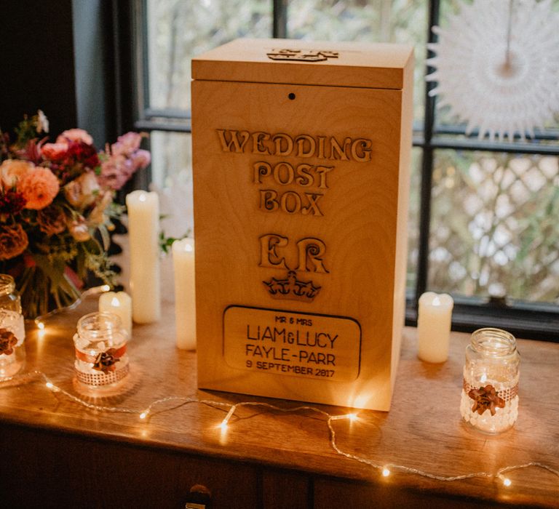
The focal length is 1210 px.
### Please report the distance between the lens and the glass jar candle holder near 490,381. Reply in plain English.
1.39m.

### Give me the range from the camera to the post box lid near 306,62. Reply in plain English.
Looks like 1.31m.

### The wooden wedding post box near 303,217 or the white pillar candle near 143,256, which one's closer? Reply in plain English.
Going with the wooden wedding post box.

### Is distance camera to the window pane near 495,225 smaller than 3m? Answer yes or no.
Yes.

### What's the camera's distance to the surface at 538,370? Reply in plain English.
Somewhere near 1.51m.

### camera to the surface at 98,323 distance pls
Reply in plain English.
1.49m or so.

